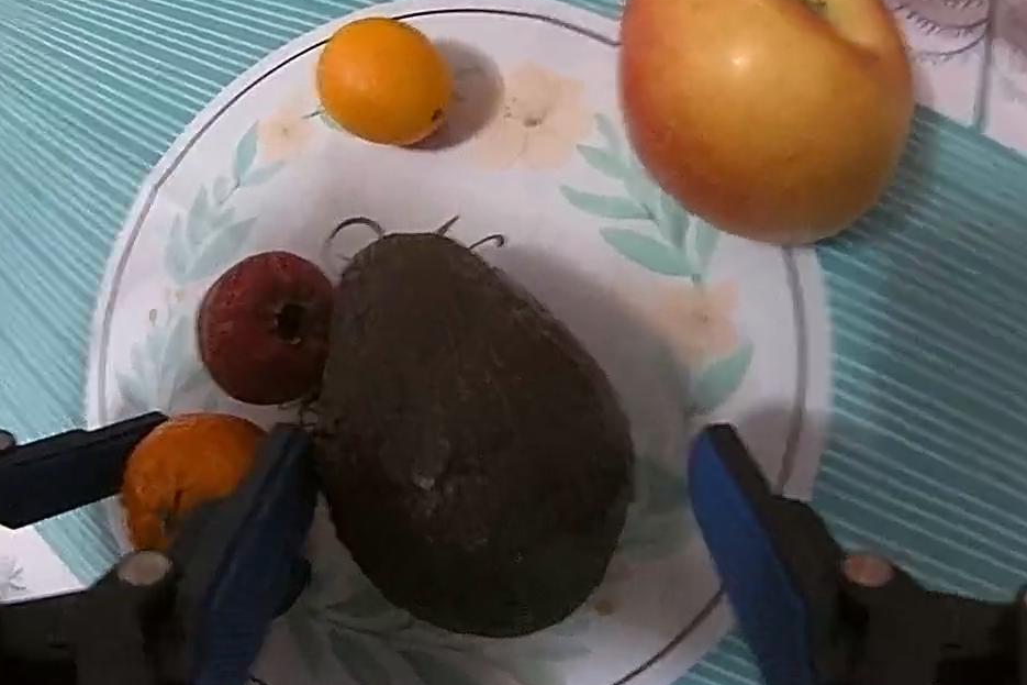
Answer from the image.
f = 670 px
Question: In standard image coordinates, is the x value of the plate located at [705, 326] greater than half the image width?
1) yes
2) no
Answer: 1)

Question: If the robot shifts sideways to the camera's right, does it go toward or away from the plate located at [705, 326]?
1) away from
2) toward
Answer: 2)

